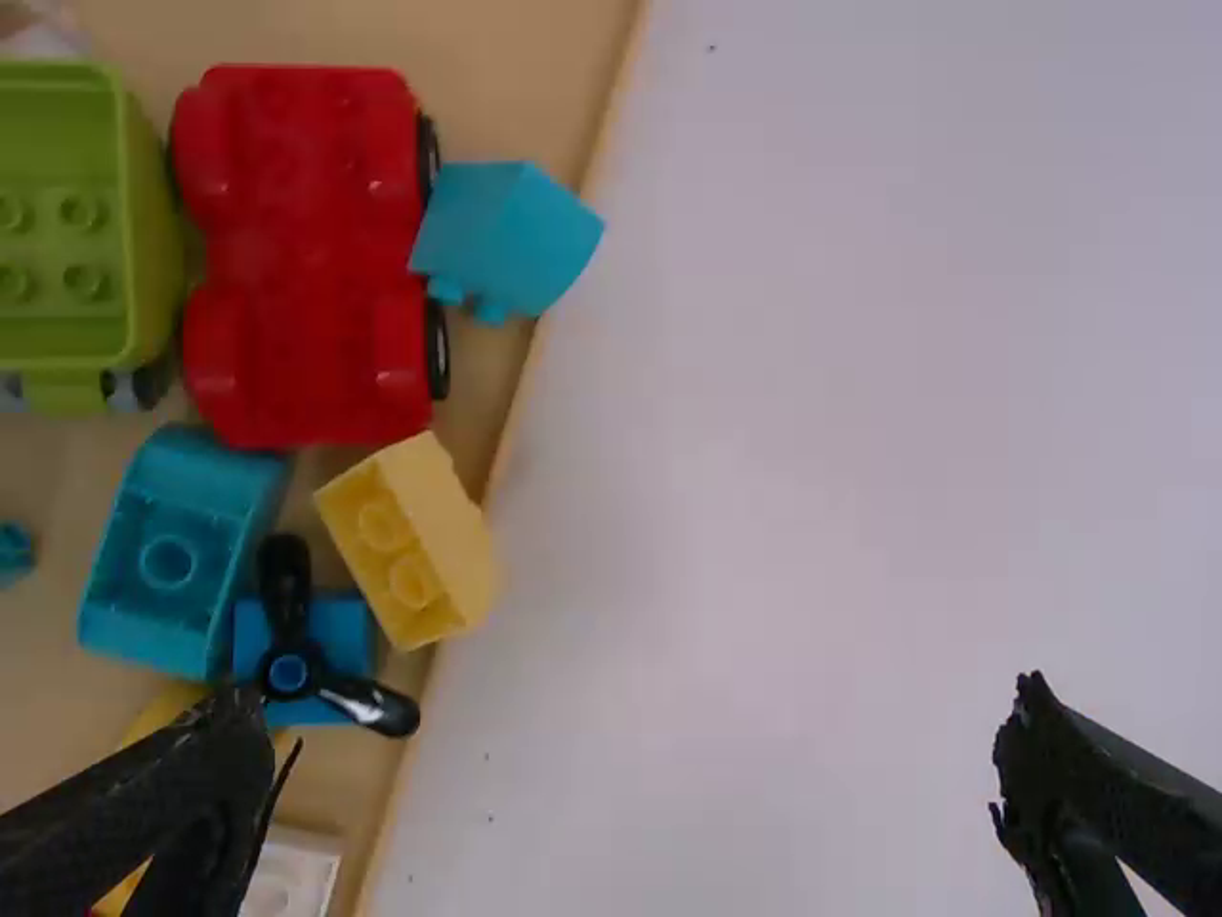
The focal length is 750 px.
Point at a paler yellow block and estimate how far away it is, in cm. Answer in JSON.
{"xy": [411, 545], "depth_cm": 18.7}
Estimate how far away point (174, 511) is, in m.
0.185
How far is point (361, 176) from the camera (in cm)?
18.0
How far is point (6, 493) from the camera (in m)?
0.198
